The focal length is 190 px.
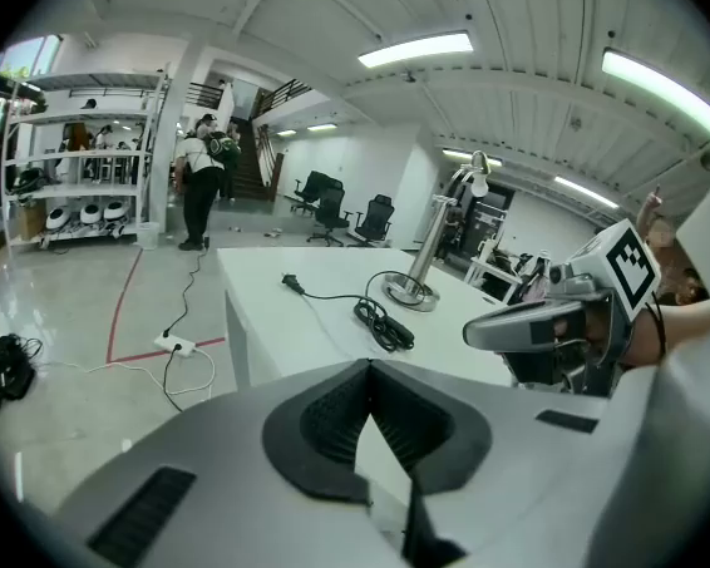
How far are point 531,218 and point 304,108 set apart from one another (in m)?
5.661

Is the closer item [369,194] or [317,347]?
[317,347]

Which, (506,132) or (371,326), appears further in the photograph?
(506,132)

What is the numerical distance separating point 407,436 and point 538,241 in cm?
518.9

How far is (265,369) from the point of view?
0.718 ft

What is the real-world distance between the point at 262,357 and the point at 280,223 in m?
3.462

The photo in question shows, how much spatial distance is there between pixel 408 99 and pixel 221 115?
12.154 ft

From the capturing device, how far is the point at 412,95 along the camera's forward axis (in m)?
2.021

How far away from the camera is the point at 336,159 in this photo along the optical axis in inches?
154.19

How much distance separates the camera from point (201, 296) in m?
1.308

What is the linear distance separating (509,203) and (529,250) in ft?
3.962

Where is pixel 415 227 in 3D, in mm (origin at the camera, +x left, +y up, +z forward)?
(-1403, 1301, 4116)

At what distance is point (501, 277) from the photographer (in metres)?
1.702

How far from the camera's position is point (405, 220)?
375.7cm

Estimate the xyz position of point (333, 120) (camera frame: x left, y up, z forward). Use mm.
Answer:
(582, 3890, 3617)

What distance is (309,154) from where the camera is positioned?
4.310 metres

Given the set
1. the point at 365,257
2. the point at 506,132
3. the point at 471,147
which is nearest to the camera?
the point at 365,257

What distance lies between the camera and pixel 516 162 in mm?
2342

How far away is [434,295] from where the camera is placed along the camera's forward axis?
0.447 metres

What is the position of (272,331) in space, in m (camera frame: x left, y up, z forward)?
(0.111, -0.065, 0.245)

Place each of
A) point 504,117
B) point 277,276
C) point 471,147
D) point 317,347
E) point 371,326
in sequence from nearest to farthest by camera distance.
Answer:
point 317,347, point 371,326, point 277,276, point 504,117, point 471,147

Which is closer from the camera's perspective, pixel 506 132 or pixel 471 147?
pixel 506 132

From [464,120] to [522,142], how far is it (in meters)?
1.059
